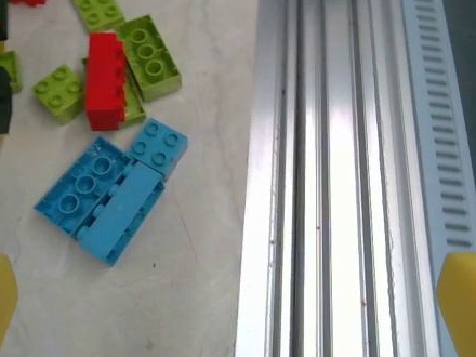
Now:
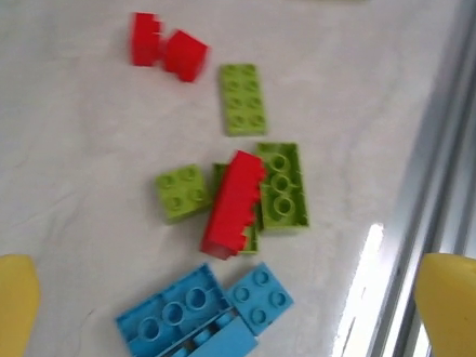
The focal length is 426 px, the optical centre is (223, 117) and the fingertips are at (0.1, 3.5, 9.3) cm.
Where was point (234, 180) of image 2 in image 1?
[93, 56]
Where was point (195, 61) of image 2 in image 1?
out of view
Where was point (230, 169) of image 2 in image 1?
[90, 51]
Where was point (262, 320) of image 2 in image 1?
[163, 160]
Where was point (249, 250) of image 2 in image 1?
[137, 114]
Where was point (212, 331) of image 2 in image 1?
[120, 181]
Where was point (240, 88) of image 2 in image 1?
out of view
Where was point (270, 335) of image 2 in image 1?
[181, 173]
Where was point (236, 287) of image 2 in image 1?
[133, 144]
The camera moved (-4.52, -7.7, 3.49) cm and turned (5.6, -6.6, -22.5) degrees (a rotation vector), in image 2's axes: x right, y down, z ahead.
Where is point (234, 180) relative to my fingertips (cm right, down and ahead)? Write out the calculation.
Same point in image 1: (93, 56)
Lens distortion: small
Without the rotation = (93, 56) rotated by (-5.6, 6.6, 22.5) degrees = (169, 64)
Shift in y = 64 − 180 = -116 px
Pixels from centre = 64 − 117 = -53 px
Depth = (focal length × move down − pixels from centre × move ahead) / shift = (426 × (-7.7) − (-53) × 3.49) / (-116) = (-3280.2 − (-184.97)) / (-116) = -3095.23 / (-116) = 26.7 cm
Right of the camera = (x − centre x) × depth / focal length = (234 − 223) × 26.7 / 426 = 0.7 cm
Down from the camera = (y − centre y) × depth / focal length = (180 − 117) × 26.7 / 426 = 3.9 cm
Offset = (right, down, depth) − fingertips = (0.7, 3.9, 26.7) − (0.1, 3.5, 9.3) = (0.6, 0.4, 17.4) cm
Would closing now pinch that exact spot? no
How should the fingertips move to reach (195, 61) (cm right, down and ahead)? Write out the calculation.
Same point in image 1: out of view, so can't triangulate
Depth ≈ 33.0 cm
Right of the camera = (x − centre x) × depth / focal length = (195 − 223) × 33.0 / 426 = -2.2 cm
Down from the camera = (y − centre y) × depth / focal length = (61 − 117) × 33.0 / 426 = -4.3 cm
Offset = (right, down, depth) − fingertips = (-2.2, -4.3, 33.0) − (0.1, 3.5, 9.3) = (-2.3, -7.8, 23.7) cm
Would closing now pinch that exact spot? no
